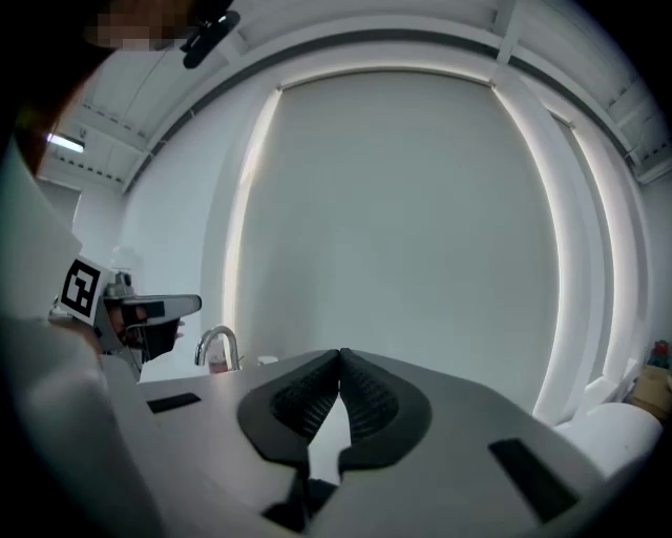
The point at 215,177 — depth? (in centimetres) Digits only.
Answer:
58.4
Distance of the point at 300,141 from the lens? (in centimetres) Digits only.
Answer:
69.2
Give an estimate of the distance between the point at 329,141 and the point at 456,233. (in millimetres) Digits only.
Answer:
710
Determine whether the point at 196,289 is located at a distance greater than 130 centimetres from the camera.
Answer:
No.
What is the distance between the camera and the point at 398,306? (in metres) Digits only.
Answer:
0.527
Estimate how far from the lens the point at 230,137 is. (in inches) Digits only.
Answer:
24.6
